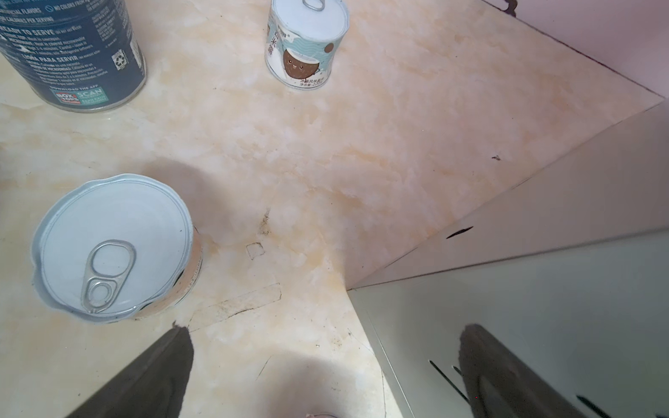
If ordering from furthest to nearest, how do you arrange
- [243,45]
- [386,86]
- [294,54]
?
[386,86]
[243,45]
[294,54]

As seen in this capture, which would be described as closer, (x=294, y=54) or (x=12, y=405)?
(x=12, y=405)

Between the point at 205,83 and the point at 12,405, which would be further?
the point at 205,83

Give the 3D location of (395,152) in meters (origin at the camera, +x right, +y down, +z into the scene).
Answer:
(0.066, -0.058, 0.308)

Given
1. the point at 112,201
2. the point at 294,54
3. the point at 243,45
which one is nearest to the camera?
the point at 112,201

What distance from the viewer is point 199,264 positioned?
20.6cm

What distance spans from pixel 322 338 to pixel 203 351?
0.086m

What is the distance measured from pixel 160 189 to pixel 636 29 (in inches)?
31.09

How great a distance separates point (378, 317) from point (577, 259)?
143mm

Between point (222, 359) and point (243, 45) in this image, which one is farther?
point (243, 45)

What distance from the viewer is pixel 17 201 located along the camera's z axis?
0.189 metres

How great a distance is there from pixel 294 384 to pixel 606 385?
7.03 inches

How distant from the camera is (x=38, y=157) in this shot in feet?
0.654

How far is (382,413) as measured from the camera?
231 mm

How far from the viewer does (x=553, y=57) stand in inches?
18.79

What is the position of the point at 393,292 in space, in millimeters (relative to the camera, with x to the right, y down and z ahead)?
(35, 46, 180)

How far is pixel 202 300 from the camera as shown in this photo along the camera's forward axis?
21.1 cm

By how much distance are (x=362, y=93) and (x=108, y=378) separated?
31.3 cm

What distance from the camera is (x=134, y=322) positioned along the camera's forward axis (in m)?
0.195

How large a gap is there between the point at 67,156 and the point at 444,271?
0.270 meters

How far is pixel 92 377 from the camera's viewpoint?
0.181 m

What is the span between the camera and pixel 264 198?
24.7 centimetres

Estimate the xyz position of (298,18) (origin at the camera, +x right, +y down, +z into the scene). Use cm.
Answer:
(-3.3, -16.0, 24.0)
